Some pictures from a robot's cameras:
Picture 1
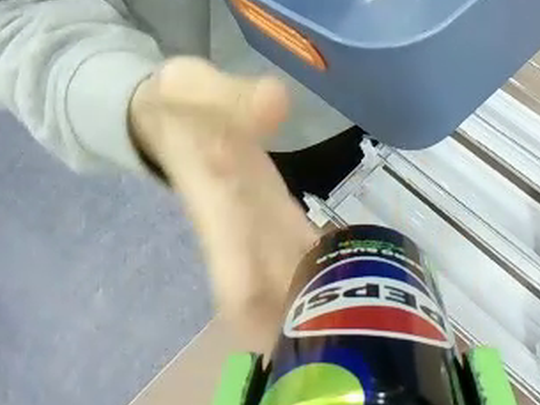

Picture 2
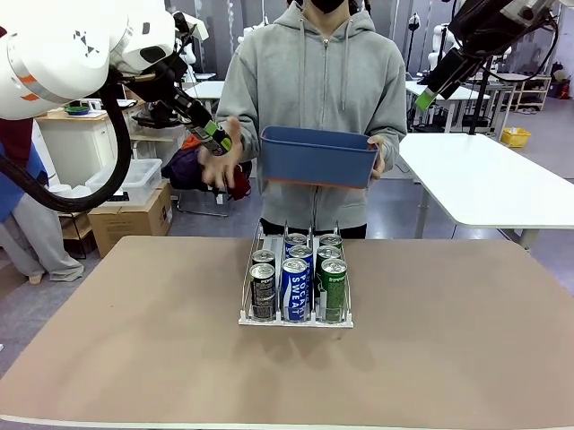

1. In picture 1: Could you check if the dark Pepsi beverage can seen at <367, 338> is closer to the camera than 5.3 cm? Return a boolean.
false
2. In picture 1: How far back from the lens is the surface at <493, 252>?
roughly 55 cm
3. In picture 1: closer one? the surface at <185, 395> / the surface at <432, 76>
the surface at <432, 76>
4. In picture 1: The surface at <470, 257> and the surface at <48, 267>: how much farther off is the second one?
roughly 127 cm
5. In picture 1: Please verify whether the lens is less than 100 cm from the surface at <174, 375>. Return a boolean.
true
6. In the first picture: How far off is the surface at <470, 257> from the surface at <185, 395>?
roughly 30 cm
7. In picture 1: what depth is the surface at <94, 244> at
roughly 181 cm
